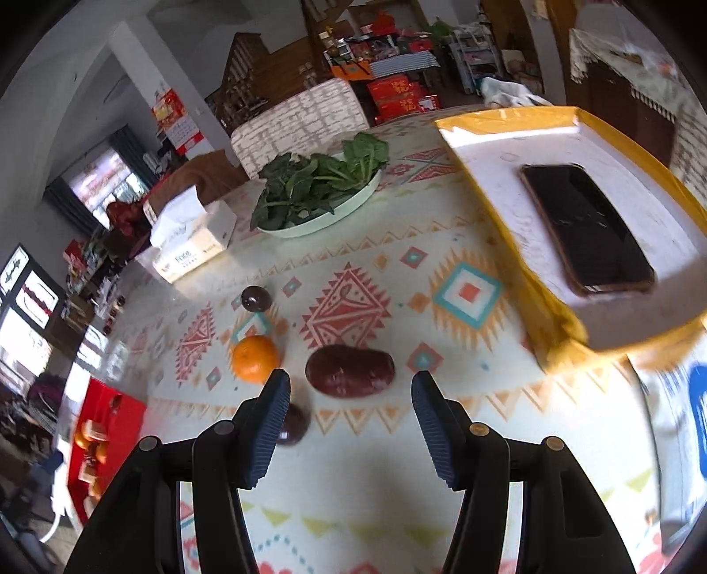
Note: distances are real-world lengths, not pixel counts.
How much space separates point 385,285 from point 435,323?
5.3 centimetres

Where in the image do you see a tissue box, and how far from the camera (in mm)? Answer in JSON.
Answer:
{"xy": [190, 247], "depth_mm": 347}

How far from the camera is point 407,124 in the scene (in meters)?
0.404

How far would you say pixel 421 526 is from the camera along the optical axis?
9.9cm

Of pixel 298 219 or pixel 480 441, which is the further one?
pixel 298 219

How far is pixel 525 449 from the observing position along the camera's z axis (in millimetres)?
62

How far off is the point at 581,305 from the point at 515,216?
0.318ft

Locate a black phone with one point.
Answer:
[587,229]

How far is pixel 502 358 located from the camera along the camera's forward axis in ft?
0.444

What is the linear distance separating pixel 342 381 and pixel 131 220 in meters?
3.942

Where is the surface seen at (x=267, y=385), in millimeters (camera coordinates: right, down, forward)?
(-33, 32, 102)

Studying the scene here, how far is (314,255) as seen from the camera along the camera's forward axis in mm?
263

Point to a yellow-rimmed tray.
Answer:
(552, 119)

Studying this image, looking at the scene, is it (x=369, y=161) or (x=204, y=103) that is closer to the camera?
(x=369, y=161)

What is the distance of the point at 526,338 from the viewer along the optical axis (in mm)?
134

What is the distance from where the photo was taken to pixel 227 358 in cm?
22.8

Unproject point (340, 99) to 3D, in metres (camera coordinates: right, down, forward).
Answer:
(-0.024, -0.585, 0.612)

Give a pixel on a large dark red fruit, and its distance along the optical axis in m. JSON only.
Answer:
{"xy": [350, 371], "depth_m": 0.142}

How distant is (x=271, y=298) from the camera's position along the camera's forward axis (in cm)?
25.1

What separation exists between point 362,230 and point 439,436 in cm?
21.3

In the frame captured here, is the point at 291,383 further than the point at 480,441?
Yes
